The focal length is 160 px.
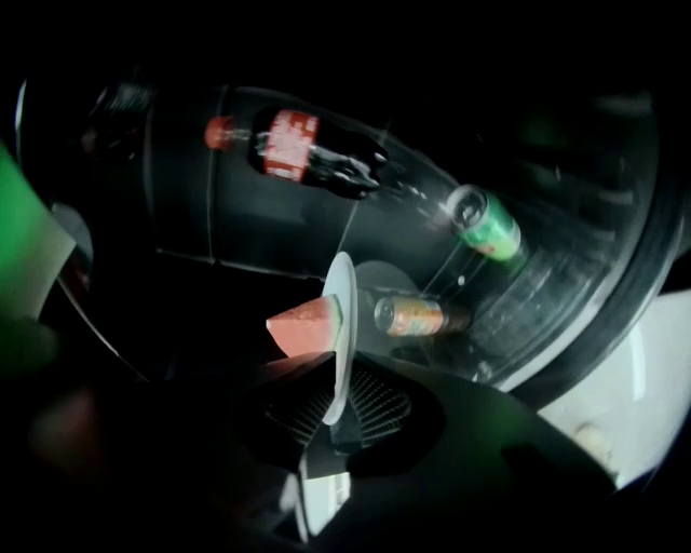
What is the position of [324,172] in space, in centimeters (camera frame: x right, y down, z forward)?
(-1.8, -8.6, 12.5)

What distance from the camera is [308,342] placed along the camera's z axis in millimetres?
135

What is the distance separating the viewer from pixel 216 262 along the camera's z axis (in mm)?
257

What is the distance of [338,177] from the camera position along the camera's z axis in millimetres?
129

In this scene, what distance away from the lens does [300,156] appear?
0.11 metres

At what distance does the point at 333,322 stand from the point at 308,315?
22 millimetres

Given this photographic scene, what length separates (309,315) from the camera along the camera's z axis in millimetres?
134

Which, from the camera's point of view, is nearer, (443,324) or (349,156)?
(349,156)

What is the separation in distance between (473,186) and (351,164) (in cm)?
13.1

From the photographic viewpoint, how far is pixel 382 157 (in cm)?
12.6

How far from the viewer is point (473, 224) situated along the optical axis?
0.14 meters

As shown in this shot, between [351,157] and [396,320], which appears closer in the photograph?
[351,157]

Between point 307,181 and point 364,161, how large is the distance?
53 mm

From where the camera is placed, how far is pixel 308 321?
132mm

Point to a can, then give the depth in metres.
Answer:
(416, 317), 0.242 metres

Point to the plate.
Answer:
(348,295)

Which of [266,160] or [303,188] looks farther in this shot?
[303,188]

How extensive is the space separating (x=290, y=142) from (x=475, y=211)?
18.2 centimetres

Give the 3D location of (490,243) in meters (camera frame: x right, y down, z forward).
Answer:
(0.160, -0.034, 0.144)
